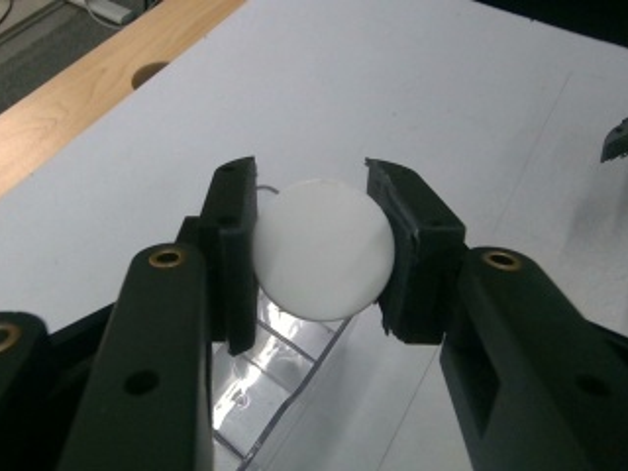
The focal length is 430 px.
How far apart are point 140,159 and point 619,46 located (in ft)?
1.54

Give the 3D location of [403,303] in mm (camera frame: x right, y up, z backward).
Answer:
(19, -14, -91)

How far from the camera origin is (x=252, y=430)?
0.710ft

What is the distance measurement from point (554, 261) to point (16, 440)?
30.0cm

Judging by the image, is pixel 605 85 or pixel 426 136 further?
pixel 605 85

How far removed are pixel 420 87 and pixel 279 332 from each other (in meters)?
0.24

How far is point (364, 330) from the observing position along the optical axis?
25.0 cm

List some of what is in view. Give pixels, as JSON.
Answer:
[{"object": "clear plastic compartment box", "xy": [289, 364]}]

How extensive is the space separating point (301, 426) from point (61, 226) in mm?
200

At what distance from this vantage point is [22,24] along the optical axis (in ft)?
4.61

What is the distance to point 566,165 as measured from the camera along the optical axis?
1.078ft

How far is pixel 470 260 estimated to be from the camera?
0.272ft

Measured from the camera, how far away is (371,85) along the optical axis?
0.36 metres

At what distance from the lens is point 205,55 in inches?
14.68

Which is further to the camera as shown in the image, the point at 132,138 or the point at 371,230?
the point at 132,138

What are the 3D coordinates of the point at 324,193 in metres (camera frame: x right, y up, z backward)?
(0.002, 0.010, -0.098)

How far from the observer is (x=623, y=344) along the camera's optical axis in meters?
0.07

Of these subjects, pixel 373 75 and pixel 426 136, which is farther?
pixel 373 75
